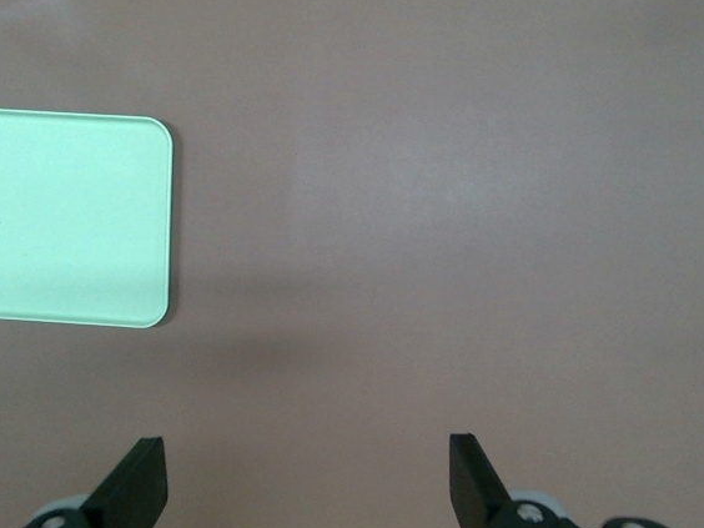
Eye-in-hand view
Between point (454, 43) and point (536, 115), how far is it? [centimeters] approximately 13.3 cm
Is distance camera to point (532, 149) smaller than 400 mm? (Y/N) N
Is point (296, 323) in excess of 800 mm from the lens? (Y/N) N
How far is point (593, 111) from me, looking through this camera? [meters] approximately 0.596 m
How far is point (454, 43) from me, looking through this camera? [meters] approximately 0.589 m
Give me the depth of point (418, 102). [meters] approximately 0.595 m
